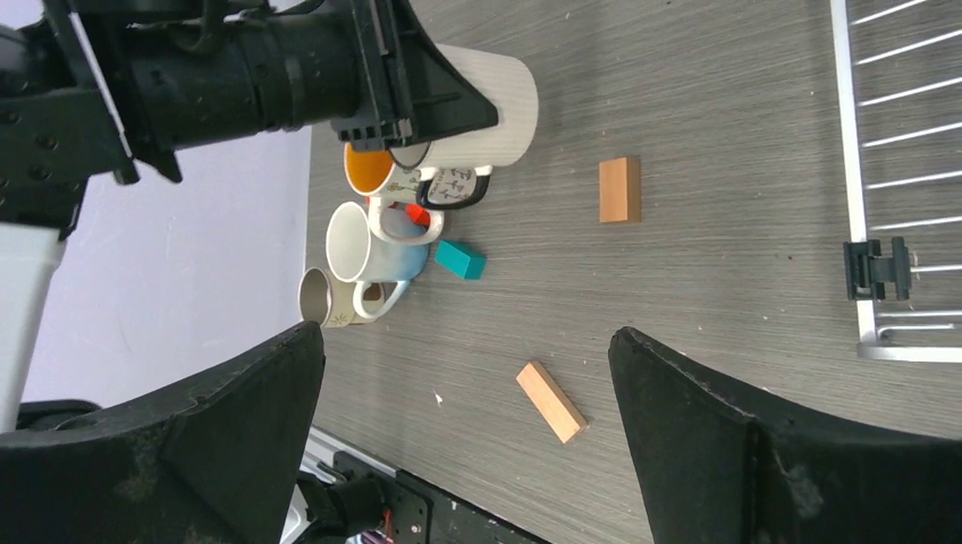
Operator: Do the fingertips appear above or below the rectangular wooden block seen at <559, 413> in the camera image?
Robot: Above.
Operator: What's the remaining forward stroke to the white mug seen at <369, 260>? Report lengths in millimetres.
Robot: About 262 mm.
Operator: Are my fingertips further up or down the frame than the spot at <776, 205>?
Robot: Down.
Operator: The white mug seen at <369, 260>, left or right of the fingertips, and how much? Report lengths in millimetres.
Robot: Left 106 mm.
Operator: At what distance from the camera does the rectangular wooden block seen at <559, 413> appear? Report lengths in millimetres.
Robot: About 431 mm.
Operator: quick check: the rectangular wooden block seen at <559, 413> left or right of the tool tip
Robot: Right.
